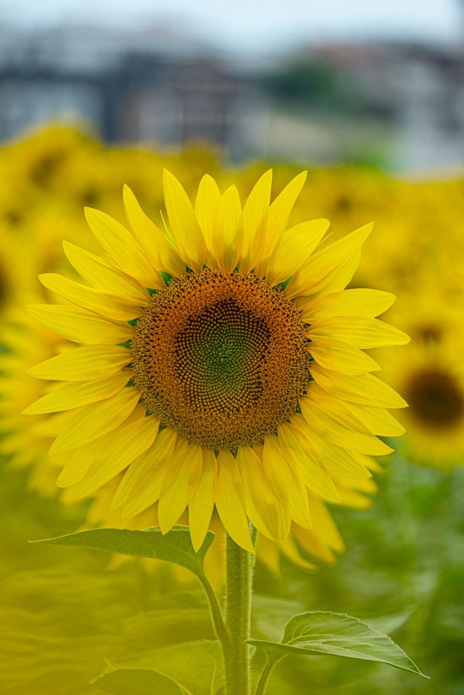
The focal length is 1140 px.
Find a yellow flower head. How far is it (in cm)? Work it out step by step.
Location: (218, 363)
Endpoints: (87, 218), (337, 493)
Span in pixels = √((337 − 87)² + (493 − 218)²) = 372 px
Physical span ≈ 17.8 cm
Distance = focal length × physical span / span in pixels = 1140 × 17.8 / 372 = 54.5 cm
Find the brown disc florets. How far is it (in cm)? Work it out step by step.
Location: (220, 358)
Endpoints: (168, 286), (275, 429)
Span in pixels = √((275 − 168)² + (429 − 286)²) = 179 px
Physical span ≈ 8.7 cm
Distance = focal length × physical span / span in pixels = 1140 × 8.7 / 179 = 55.4 cm
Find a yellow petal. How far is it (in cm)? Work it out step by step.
Location: (80, 324)
Endpoints: (27, 308), (130, 338)
Span in pixels = √((130 − 27)² + (338 − 308)²) = 107 px
Physical span ≈ 5.1 cm
Distance = focal length × physical span / span in pixels = 1140 × 5.1 / 107 = 54.3 cm
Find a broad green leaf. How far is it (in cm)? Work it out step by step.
Location: (143, 544)
Endpoints: (33, 541), (207, 551)
Span in pixels = √((207 − 33)² + (551 − 541)²) = 174 px
Physical span ≈ 8.1 cm
Distance = focal length × physical span / span in pixels = 1140 × 8.1 / 174 = 53.1 cm
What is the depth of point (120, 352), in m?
0.560
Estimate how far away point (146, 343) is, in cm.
55.4
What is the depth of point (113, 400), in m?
0.554
